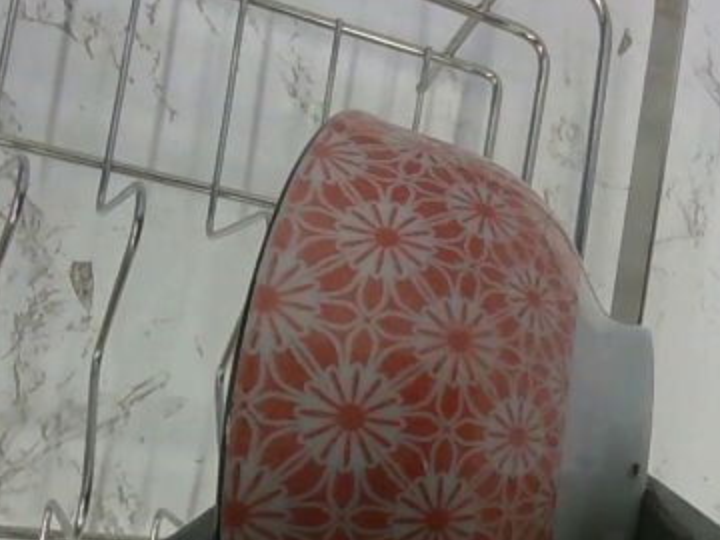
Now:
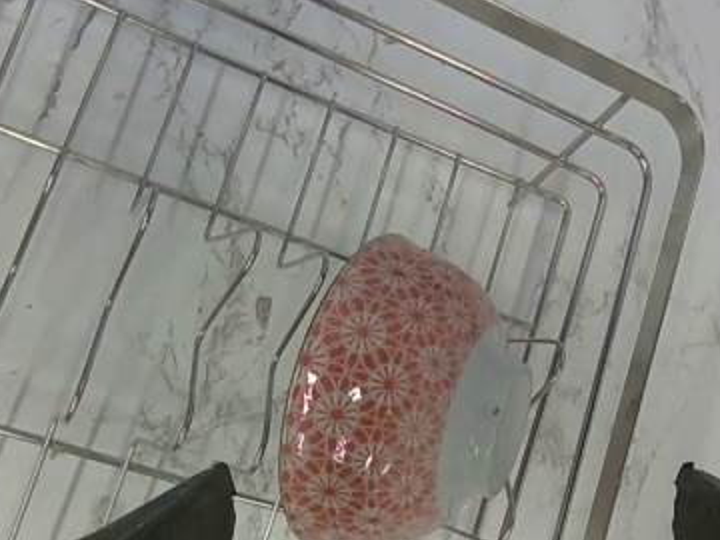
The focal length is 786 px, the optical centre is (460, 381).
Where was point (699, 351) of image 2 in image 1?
[669, 248]
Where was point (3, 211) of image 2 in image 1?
out of view
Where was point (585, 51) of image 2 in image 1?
out of view
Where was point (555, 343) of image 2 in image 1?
hidden
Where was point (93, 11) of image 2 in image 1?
out of view
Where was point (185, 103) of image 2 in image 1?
out of view
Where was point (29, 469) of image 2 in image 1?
out of view
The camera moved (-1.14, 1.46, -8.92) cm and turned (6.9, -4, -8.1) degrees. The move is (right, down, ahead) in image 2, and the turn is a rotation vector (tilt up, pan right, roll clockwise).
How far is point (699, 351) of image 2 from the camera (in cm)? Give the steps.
Match in image 1: (669, 248)
Lens distortion: small
Without the rotation = (669, 248) rotated by (-6.9, 4, 8.1) degrees = (737, 377)
Disparity in x = 737 − 699 = 38 px
Pixels from centre = 737 − 460 = 277 px
Depth = (focal length × move right − pixels from centre × move ahead) ÷ disparity = (786 × (-1.14) − 277 × (-8.92)) ÷ 38 = (-896.04 − (-2470.84)) ÷ 38 = 1574.8 ÷ 38 = 41.4 cm
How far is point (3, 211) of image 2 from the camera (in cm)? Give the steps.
Match in image 1: out of view, so can't triangulate
Estimated depth ≈ 31.6 cm
